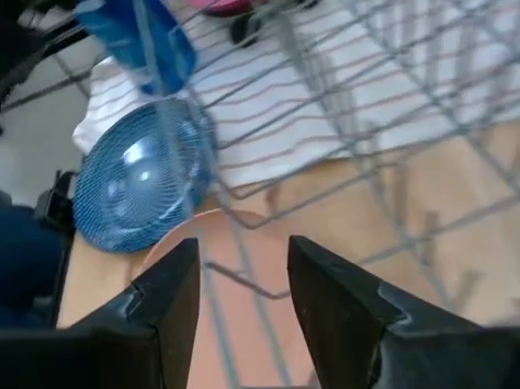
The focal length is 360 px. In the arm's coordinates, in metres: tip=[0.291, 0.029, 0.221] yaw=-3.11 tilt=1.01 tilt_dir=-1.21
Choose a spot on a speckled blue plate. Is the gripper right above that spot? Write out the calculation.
Speckled blue plate: pixel (132, 193)
Spot straight below the gripper: (354, 357)
Offset right in the picture ≈ -0.231 m
Offset up in the picture ≈ 0.210 m
Picture right, in the arm's axes = (cos(yaw), sin(yaw)) = (cos(-3.11), sin(-3.11)) = (-1.000, -0.032)
Picture up, in the arm's axes = (-sin(yaw), cos(yaw)) = (0.032, -1.000)
Move = offset right × picture right + offset up × picture up = -0.231 × (-1.000, -0.032) + 0.210 × (0.032, -1.000) = (0.238, -0.203) m
Goal = tip + move = (0.291, 0.029) + (0.238, -0.203) = (0.529, -0.174) m
Length of the move = √(0.238² + (-0.203)²) = 0.313 m
Lined up (within 0.02 m)? 0.313 ≥ 0.02, so no
